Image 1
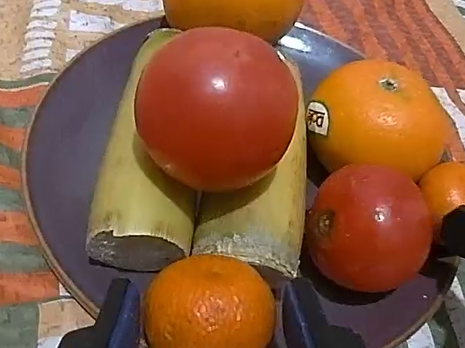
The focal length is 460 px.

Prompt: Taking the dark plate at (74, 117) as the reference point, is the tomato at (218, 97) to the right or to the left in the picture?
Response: right

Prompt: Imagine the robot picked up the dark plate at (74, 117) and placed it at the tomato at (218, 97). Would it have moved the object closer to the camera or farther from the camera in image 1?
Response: closer

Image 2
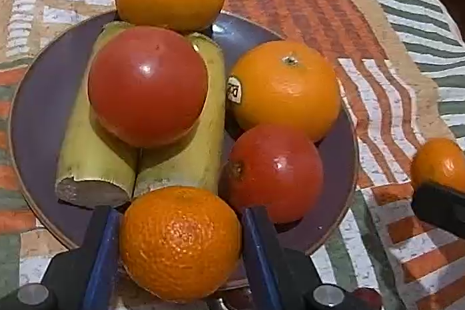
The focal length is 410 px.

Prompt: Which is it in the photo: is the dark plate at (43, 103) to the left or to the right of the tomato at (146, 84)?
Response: left

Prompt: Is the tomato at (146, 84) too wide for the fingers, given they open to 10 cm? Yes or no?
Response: no

